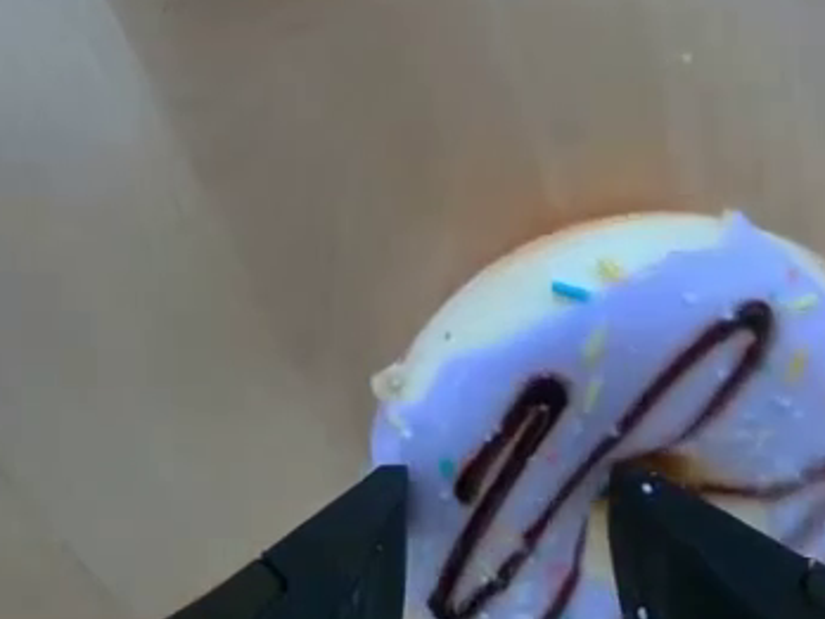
What move in the plane perpendicular to the gripper's axis makes the tool tip face the purple donut @ (653, 444) head-on, in inches?
=> Right 0.8 inches, up 0.3 inches
